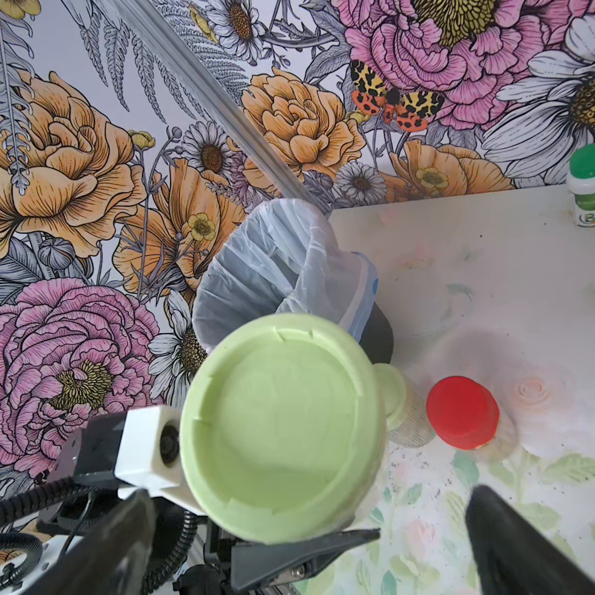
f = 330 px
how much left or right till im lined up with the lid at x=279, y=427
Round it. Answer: With respect to the gripper tips, the lateral displacement of the lid at x=279, y=427 is 1 centimeter to the left.
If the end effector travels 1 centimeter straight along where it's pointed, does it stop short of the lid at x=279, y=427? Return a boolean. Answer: True
